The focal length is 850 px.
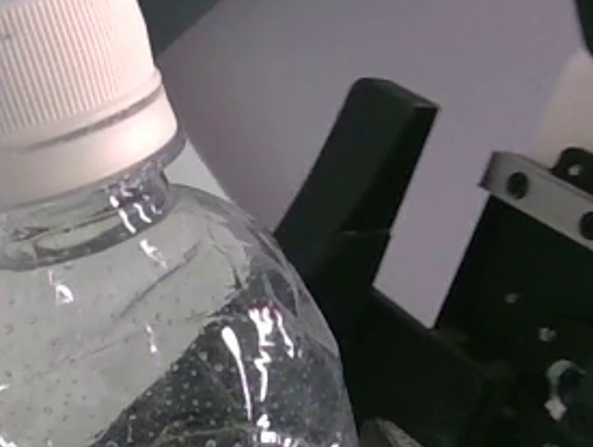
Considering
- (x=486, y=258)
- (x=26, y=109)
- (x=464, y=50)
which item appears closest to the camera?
(x=26, y=109)

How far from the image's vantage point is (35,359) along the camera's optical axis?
0.352ft

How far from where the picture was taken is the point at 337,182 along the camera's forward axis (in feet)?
0.69

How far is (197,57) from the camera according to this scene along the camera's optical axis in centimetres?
87.0

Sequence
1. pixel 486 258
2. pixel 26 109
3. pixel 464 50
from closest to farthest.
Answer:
1. pixel 26 109
2. pixel 486 258
3. pixel 464 50

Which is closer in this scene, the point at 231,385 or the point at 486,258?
the point at 231,385

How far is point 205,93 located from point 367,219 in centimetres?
68.7

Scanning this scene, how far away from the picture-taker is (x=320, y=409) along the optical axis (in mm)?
124

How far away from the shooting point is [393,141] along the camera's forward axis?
20.4cm

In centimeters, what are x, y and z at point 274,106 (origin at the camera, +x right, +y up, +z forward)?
(-2.3, 11.2, 84.9)

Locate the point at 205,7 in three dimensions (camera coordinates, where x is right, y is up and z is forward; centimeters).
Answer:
(-7.6, 17.5, 71.7)

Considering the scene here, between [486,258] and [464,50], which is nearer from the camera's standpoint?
[486,258]

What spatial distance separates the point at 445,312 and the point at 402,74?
0.60 meters

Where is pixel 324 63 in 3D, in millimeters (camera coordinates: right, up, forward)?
(24, 146, 822)

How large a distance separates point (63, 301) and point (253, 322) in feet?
0.09

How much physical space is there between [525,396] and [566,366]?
0.01 m

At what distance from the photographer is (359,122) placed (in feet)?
0.70

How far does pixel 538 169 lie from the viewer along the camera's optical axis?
0.651ft

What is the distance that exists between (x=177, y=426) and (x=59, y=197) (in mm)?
33

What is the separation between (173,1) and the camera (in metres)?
0.67

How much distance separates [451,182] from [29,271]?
712 mm

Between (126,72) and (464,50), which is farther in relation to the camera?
(464,50)

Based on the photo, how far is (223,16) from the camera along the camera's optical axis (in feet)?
2.79
